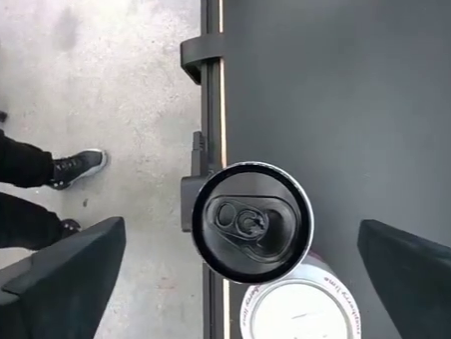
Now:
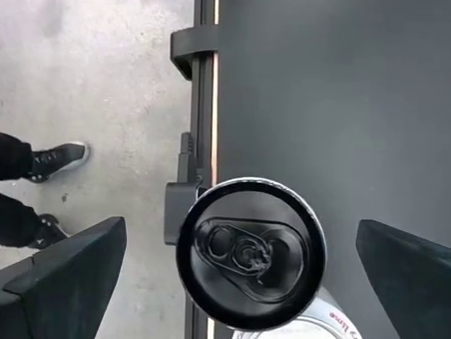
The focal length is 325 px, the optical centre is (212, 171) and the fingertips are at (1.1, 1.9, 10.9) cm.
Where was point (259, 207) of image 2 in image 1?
[257, 185]
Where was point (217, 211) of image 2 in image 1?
[222, 190]
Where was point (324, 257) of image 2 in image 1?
[310, 222]
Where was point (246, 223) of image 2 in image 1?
[247, 198]
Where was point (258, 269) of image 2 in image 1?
[257, 235]
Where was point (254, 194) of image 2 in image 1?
[252, 174]
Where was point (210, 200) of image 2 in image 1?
[217, 181]
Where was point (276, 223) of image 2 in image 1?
[271, 197]
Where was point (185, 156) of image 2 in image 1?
[196, 152]
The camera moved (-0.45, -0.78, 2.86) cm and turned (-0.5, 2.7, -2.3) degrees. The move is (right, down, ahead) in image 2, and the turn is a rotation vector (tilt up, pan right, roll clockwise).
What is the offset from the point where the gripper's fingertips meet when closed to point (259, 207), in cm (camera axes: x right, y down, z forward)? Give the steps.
Same point in image 1: (257, 185)
Lens distortion: small
Without the rotation = (257, 185) rotated by (0.5, -2.7, 2.3) degrees = (241, 184)
Disparity in y = 184 − 207 = -23 px
Pixels from centre = 184 − 171 = 13 px
Depth = (focal length × move down − pixels from centre × move ahead) / disparity = (325 × (-0.78) − 13 × 2.86) / (-23) = (-253.5 − 37.18) / (-23) = -290.68 / (-23) = 12.6 cm
Right of the camera = (x − centre x) × depth / focal length = (259 − 212) × 12.6 / 325 = 1.8 cm
Down from the camera = (y − centre y) × depth / focal length = (207 − 171) × 12.6 / 325 = 1.4 cm
Offset = (right, down, depth) − fingertips = (1.8, 1.4, 12.6) − (1.1, 1.9, 10.9) = (0.7, -0.5, 1.7) cm
Between the fingers? no
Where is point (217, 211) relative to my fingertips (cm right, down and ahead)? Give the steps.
Same point in image 1: (222, 190)
Lens distortion: small
Without the rotation = (222, 190) rotated by (0.5, -2.7, 2.3) degrees = (206, 187)
Disparity in y = 187 − 211 = -24 px
Pixels from centre = 187 − 171 = 16 px
Depth = (focal length × move down − pixels from centre × move ahead) / disparity = (325 × (-0.78) − 16 × 2.86) / (-24) = (-253.5 − 45.76) / (-24) = -299.26 / (-24) = 12.5 cm
Right of the camera = (x − centre x) × depth / focal length = (217 − 212) × 12.5 / 325 = 0.2 cm
Down from the camera = (y − centre y) × depth / focal length = (211 − 171) × 12.5 / 325 = 1.5 cm
Offset = (right, down, depth) − fingertips = (0.2, 1.5, 12.5) − (1.1, 1.9, 10.9) = (-0.9, -0.4, 1.6) cm
Between the fingers? no
